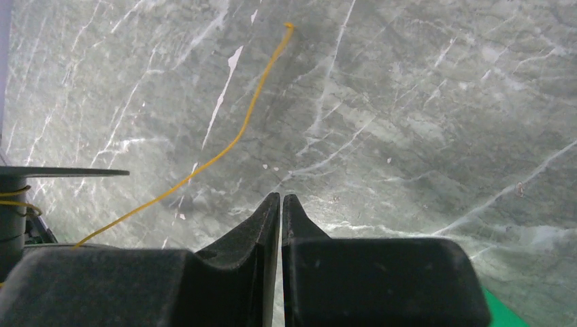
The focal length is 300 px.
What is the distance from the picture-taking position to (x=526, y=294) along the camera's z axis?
15.3cm

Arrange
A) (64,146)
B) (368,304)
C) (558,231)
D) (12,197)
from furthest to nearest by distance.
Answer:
(64,146) → (12,197) → (558,231) → (368,304)

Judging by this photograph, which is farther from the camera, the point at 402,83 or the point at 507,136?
the point at 402,83

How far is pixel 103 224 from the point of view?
0.393 metres

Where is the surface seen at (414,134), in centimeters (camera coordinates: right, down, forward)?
(7.2, -1.6, 17.5)

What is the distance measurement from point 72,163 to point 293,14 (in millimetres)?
403

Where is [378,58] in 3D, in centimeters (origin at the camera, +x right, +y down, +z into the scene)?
(5.3, -6.4, 18.2)

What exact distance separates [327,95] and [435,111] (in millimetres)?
69

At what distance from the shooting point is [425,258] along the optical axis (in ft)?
0.106

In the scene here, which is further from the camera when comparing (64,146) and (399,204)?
(64,146)

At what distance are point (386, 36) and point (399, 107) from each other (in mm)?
44

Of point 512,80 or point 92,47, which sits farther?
point 92,47

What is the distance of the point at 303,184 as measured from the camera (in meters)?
0.220

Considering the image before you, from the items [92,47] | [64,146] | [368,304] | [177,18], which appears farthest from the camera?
[64,146]

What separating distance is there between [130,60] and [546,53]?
35.9 cm

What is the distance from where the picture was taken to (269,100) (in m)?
0.230

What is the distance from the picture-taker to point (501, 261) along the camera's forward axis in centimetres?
15.8

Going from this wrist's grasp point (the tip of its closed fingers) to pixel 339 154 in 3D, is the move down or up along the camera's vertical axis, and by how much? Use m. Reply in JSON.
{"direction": "up", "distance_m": 0.024}

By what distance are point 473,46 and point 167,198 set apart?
0.294 meters

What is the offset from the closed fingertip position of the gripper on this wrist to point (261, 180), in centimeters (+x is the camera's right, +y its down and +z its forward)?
(-2.1, -0.3, 9.2)

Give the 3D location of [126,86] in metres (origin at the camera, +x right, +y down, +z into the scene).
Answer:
(-0.190, -0.086, 0.333)

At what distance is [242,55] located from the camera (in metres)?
0.239

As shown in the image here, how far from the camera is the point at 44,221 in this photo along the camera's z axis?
0.509 meters

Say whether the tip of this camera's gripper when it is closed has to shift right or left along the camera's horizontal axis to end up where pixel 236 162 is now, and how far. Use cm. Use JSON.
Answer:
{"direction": "left", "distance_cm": 4.4}

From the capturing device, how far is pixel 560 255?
5.70 inches

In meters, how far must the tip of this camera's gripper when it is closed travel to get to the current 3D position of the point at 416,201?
0.086

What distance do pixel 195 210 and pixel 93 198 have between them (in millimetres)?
210
